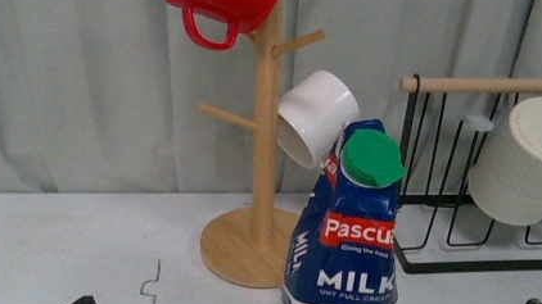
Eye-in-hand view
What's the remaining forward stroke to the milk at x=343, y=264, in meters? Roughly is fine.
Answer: 0.15m
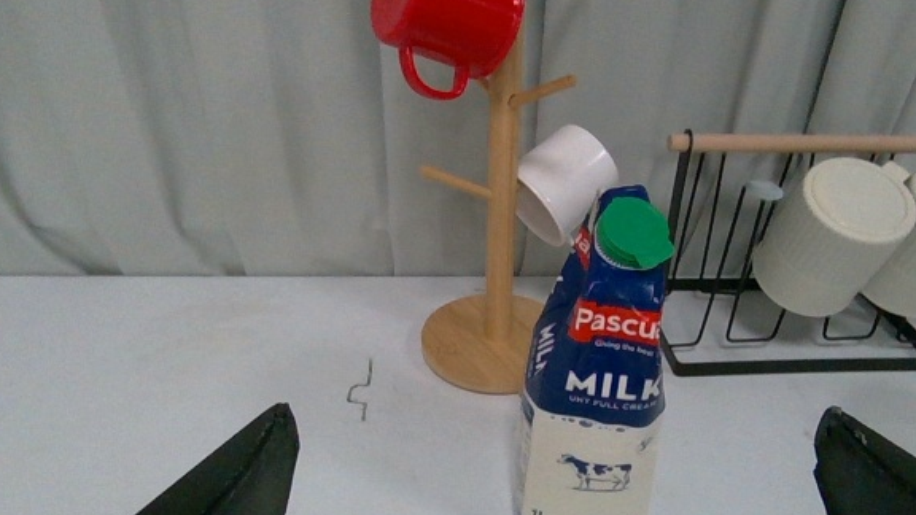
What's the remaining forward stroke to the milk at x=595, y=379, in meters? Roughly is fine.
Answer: 0.15m
